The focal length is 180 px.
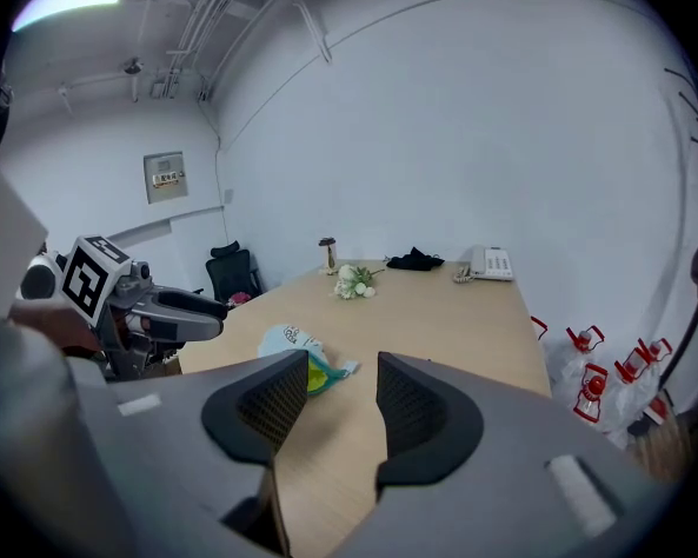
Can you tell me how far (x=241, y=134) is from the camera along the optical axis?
1.29 m

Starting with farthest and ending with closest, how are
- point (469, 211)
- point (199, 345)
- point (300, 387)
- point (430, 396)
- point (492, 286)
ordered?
1. point (469, 211)
2. point (492, 286)
3. point (199, 345)
4. point (300, 387)
5. point (430, 396)

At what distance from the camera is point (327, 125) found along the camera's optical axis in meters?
0.85

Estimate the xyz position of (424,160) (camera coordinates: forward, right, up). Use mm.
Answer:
(687, 351, 537)

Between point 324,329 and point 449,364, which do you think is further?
point 324,329

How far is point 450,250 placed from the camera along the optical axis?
2.573 ft

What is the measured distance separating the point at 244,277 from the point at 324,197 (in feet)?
4.25

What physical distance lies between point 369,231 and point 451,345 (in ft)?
2.53

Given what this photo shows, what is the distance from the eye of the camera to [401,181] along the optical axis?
78.4 cm

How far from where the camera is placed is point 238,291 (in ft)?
5.56

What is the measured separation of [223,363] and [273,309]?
0.976 ft

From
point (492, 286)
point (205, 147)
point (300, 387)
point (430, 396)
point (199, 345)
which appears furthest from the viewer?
point (205, 147)

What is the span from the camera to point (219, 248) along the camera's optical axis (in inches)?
69.91

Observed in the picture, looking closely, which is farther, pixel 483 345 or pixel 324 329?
pixel 324 329

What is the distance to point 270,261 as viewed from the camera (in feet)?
5.61

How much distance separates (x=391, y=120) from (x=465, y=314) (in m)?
0.91

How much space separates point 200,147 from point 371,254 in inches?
96.44

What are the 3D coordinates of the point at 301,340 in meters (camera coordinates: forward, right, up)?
(0.382, -0.105, -0.140)

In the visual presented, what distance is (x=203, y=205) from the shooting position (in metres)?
1.63

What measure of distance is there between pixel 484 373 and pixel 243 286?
6.573 feet

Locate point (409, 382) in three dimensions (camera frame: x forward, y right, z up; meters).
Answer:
(0.077, 0.029, -0.050)

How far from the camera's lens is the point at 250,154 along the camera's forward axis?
1.32 metres

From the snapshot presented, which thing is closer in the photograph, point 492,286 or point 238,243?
point 492,286
